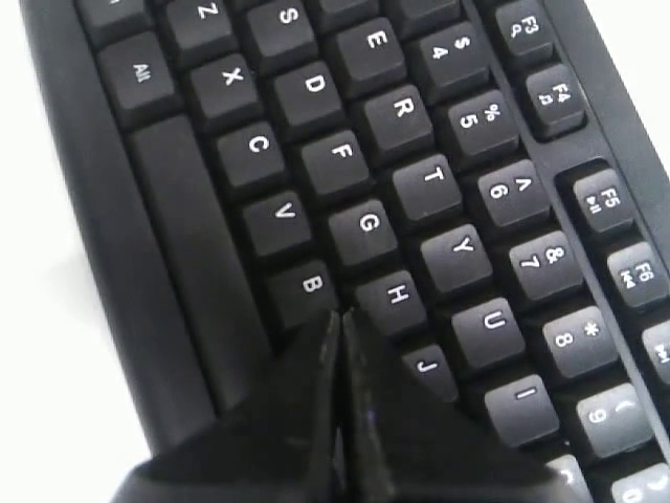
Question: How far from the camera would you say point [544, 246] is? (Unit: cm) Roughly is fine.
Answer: 12 centimetres

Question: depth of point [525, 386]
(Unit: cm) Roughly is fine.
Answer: 12 centimetres

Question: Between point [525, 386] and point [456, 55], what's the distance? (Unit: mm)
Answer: 82 millimetres

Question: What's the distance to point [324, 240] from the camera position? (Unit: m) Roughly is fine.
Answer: 0.13 metres

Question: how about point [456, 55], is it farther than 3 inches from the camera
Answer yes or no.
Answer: yes

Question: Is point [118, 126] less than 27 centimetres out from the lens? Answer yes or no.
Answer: yes

